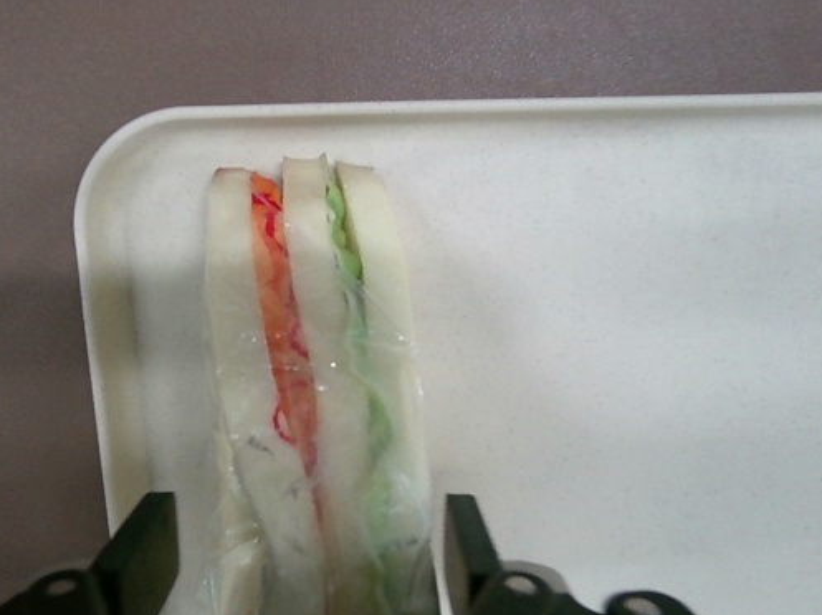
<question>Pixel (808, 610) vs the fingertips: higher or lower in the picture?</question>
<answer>Lower.</answer>
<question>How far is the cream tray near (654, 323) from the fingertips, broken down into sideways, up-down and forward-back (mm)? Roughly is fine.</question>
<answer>Right 102 mm, up 43 mm and forward 39 mm.</answer>
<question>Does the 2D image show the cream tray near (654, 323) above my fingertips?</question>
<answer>Yes.</answer>
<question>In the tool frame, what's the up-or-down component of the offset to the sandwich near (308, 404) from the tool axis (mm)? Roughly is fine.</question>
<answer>Up 35 mm.</answer>
